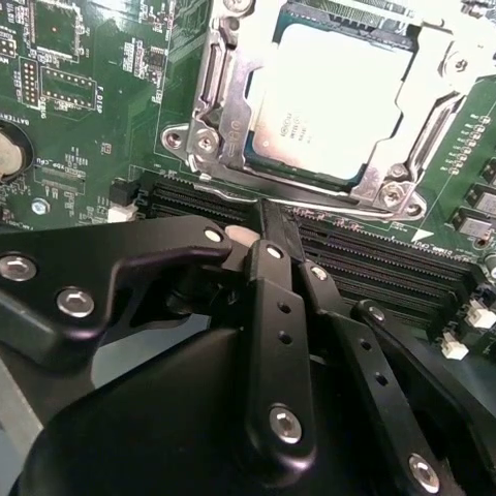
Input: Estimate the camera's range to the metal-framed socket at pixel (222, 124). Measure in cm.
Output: 14.1 cm
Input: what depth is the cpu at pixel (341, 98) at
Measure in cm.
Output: 13.1 cm
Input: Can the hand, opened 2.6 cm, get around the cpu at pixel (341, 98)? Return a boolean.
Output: false
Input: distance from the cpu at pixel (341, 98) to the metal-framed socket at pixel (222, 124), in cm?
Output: 4.0 cm
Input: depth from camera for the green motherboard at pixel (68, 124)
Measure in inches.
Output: 6.1 in
